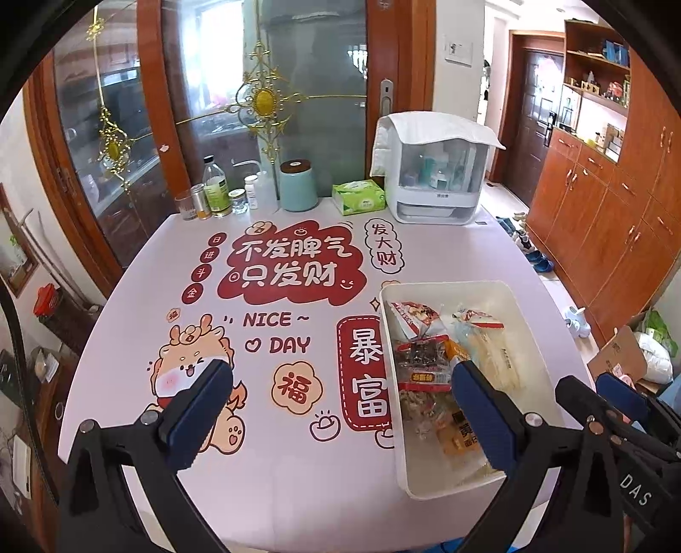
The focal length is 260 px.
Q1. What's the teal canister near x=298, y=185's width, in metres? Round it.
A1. 0.10 m wide.

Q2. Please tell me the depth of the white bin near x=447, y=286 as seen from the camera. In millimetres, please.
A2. Close to 415 mm.

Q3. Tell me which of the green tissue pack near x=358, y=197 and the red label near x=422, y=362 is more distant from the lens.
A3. My answer is the green tissue pack.

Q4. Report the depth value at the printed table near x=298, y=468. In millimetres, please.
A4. That's 297 mm.

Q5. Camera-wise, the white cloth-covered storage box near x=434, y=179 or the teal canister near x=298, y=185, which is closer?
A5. The closer one is the white cloth-covered storage box.

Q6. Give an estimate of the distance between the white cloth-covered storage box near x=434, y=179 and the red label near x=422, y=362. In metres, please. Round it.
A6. I'd say 0.47 m.

